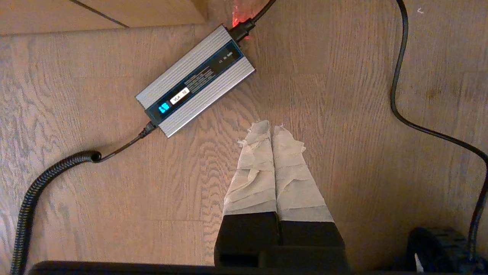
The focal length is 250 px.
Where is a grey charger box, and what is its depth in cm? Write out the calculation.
Pixel: (214, 66)
Opposite edges: (149, 116), (238, 47)
Span in pixels = sqrt((238 - 149)^2 + (116 - 47)^2) = 113 px
True span ≈ 20.9 cm
Distance from the camera = focal length * true span / span in pixels = 250 * 20.9 / 113 = 46.2 cm
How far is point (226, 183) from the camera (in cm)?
53.7
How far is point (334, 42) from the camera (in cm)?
48.3
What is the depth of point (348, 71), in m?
0.49
